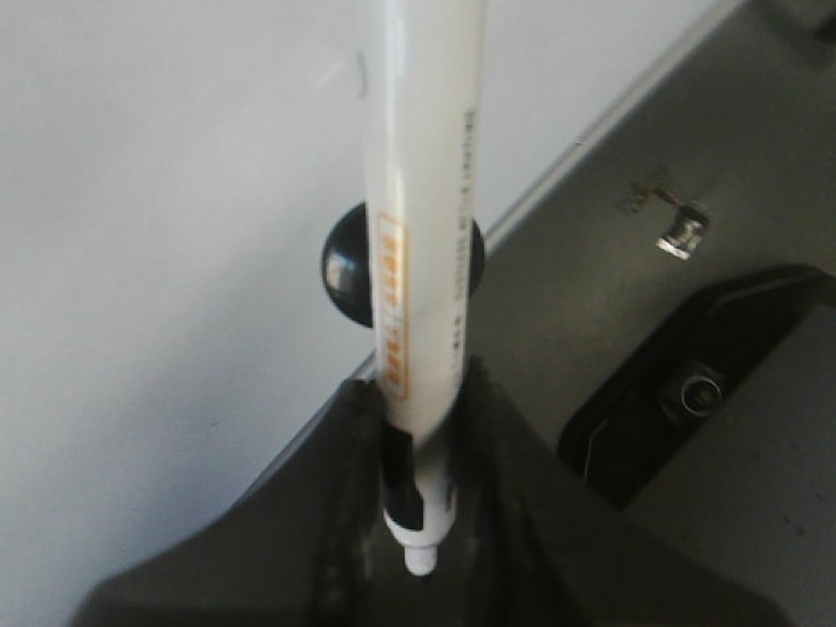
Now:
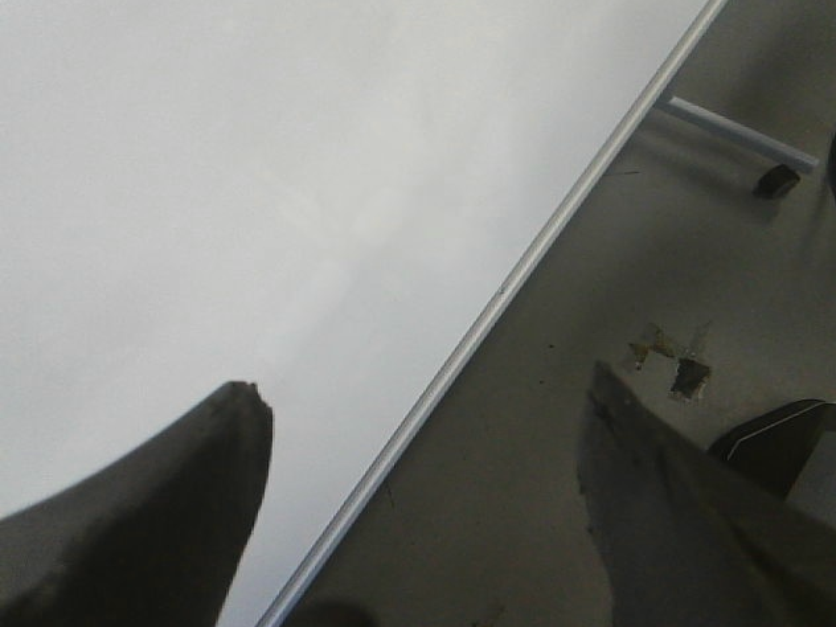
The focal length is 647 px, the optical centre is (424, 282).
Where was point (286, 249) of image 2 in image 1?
[318, 60]
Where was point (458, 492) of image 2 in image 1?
hidden
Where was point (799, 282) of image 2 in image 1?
[824, 138]
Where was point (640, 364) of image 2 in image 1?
[638, 207]
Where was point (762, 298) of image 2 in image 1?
[782, 151]
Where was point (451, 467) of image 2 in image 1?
hidden
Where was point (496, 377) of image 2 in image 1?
hidden
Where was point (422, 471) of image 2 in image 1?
hidden
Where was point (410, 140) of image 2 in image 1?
out of view
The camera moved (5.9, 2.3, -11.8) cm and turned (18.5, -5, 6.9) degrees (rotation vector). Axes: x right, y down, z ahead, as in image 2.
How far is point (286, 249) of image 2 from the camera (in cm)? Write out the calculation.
Match in image 1: (318, 60)
Lens distortion: small
With the camera's turn undone = (318, 60) rotated by (-18.5, 5, -6.9) degrees = (368, 288)
Shift in x = 368 - 286 = 82 px
Pixels from centre = 368 - 424 = -56 px
Depth = (focal length × move right - pixels from centre × move ahead) / shift = (647 × 5.9 - (-56) × (-11.8)) / 82 = (3817.3 - 660.8) / 82 = 3156.5 / 82 = 38.5 cm
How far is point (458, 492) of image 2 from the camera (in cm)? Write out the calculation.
Match in image 1: hidden, so can't triangulate
Depth by eye ≈ 106.7 cm
